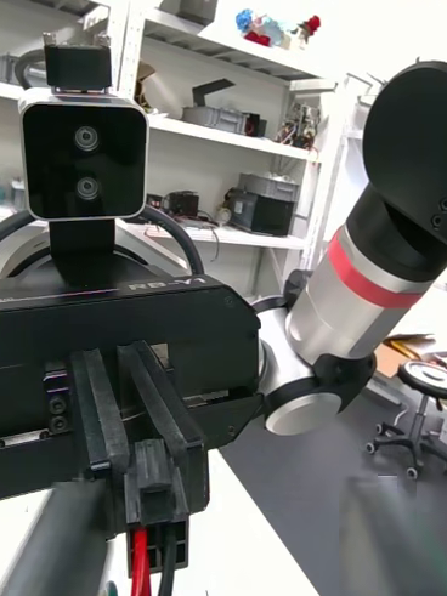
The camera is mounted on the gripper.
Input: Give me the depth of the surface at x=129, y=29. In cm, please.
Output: It's 234.6 cm away.
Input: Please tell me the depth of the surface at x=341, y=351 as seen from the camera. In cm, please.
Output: About 40.9 cm.
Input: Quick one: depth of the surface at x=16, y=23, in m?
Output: Approximately 2.424 m.
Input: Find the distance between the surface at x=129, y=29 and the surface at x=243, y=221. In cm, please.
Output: roughly 133.3 cm
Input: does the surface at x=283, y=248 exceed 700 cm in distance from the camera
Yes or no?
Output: no
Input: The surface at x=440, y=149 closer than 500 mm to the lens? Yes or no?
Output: yes
